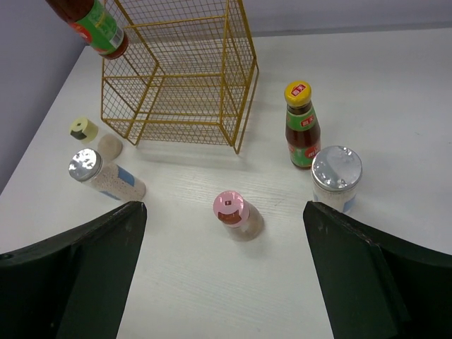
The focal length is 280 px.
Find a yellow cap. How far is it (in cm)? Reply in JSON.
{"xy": [297, 93], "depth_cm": 34.1}
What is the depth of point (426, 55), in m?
0.52
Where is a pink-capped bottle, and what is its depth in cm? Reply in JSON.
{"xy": [241, 218], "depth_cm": 39.4}
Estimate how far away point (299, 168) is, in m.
0.50
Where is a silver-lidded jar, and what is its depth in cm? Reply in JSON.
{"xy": [336, 169], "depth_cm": 32.9}
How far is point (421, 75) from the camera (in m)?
0.50
